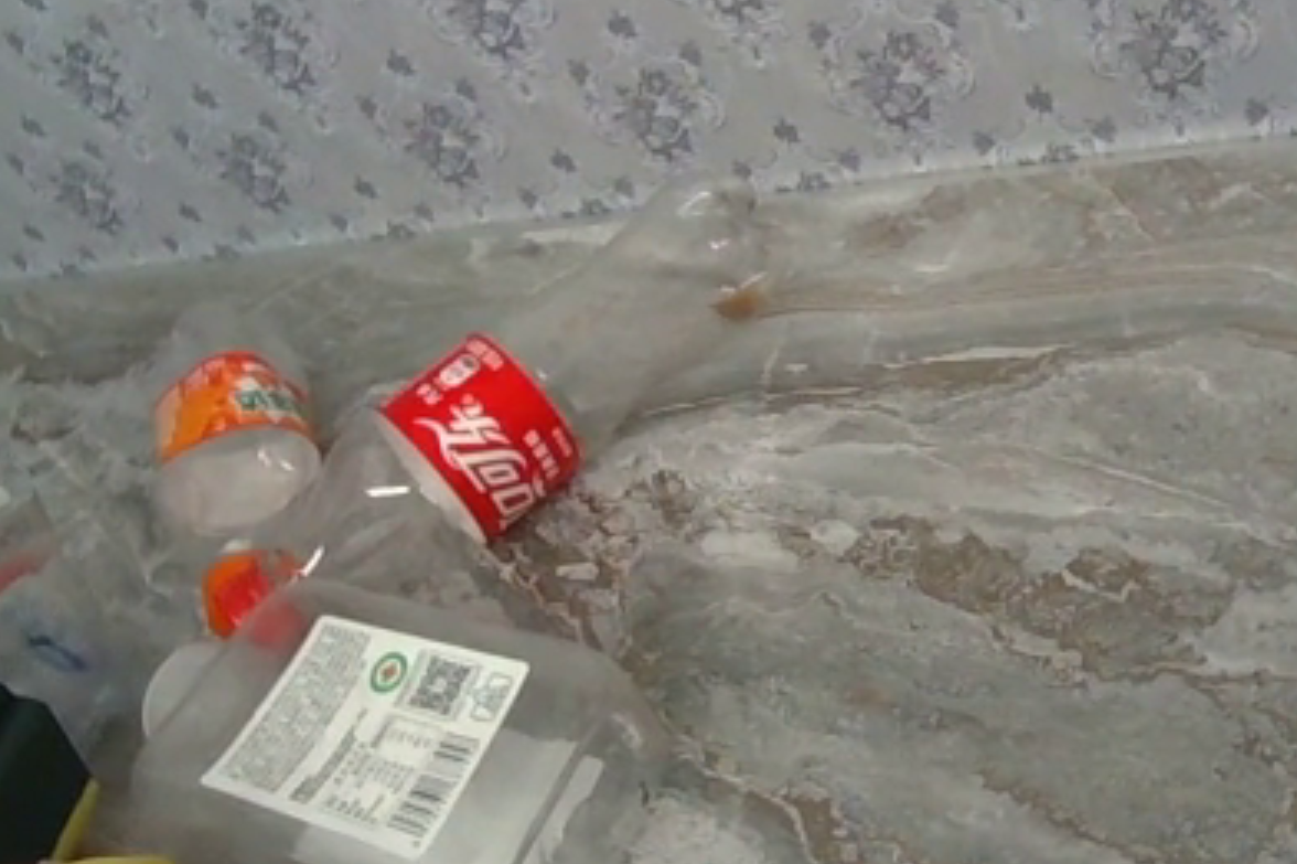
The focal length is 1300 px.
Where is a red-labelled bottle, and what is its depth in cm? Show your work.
Pixel: (481, 435)
Edge pixels: (217, 628), (762, 230)
Apparent size = sqrt((762 - 217)**2 + (628 - 230)**2) = 675 px
Real size ~ 24.9 cm
Distance from the camera = focal length * real size / apparent size = 1300 * 24.9 / 675 = 48.0 cm
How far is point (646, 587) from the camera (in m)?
0.440
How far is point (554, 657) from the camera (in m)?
0.357
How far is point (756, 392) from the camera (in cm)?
49.5
